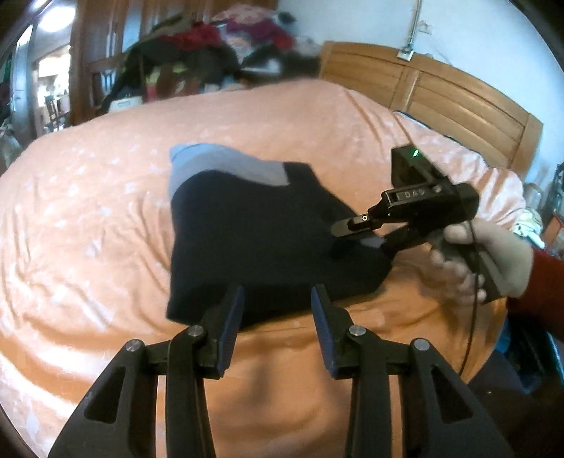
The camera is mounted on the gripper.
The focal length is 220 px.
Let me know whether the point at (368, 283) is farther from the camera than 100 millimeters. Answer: Yes.
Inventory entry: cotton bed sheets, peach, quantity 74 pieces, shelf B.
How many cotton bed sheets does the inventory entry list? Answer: 74 pieces
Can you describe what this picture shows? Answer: A shirt lies spread out on a bed with a peach-coloured sheet, while a person's hand holds a black device at the right and black gripper fingers reach in from the bottom.
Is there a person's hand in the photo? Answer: Yes, there is.
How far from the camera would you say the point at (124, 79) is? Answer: 1012 millimeters.
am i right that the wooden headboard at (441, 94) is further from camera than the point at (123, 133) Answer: Yes.
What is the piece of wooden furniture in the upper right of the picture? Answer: It is a wooden headboard.
